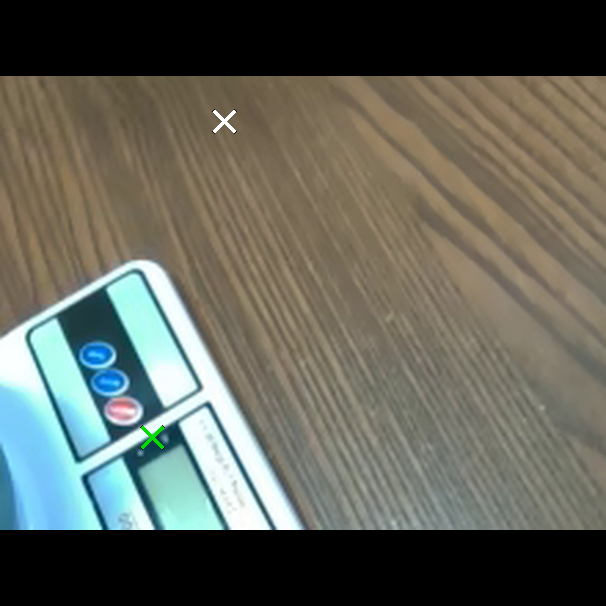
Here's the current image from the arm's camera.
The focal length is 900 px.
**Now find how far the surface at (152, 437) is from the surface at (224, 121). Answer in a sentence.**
The real-world distance between the surface at (224, 121) and the surface at (152, 437) is approximately 0.155m.

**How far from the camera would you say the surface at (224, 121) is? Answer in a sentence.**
The surface at (224, 121) appears at a camera distance of 0.413m.

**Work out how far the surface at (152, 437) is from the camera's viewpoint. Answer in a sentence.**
The camera is separated from the surface at (152, 437) by 0.334m.

